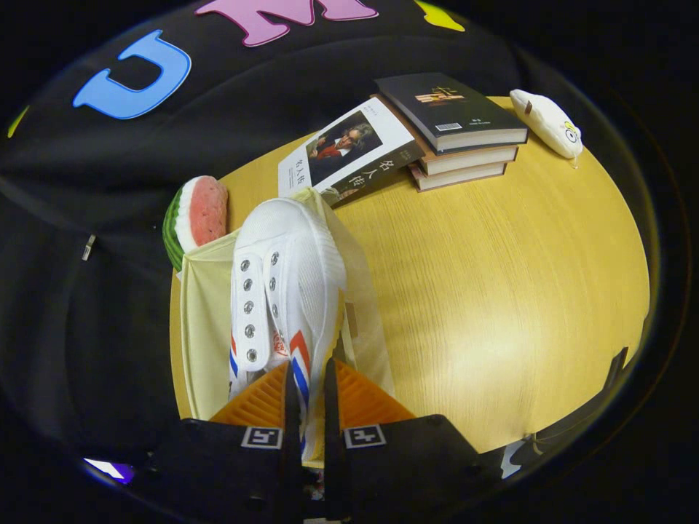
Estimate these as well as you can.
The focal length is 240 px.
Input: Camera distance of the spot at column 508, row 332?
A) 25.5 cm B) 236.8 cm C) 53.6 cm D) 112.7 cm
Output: A)
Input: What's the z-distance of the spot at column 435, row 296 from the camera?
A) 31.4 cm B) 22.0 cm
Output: A)
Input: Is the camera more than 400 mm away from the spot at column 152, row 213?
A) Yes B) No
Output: A)
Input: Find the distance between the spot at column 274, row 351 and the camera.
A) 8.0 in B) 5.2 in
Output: B)
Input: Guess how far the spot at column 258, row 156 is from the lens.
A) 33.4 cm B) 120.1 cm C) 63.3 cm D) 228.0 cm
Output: C)
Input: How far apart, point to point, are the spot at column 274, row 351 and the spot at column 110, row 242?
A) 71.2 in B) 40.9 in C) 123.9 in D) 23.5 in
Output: B)
